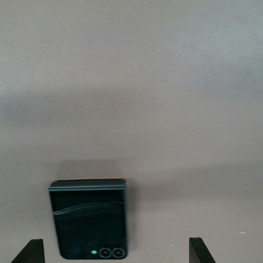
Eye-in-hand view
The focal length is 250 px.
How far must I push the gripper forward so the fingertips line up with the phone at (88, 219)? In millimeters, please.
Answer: 68 mm.
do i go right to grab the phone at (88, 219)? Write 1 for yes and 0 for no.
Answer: 0
